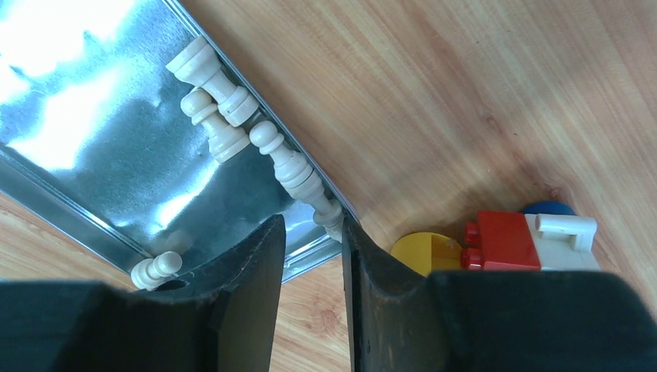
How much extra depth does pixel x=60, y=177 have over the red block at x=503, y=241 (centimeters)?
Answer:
That's about 2.1 centimetres.
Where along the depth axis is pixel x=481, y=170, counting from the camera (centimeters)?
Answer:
Approximately 14.9 centimetres.
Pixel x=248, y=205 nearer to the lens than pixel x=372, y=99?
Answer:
No.
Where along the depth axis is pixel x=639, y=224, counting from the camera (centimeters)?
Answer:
Looks like 16.4 centimetres.
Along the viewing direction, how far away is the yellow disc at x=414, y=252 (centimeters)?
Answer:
I'd estimate 15.7 centimetres.
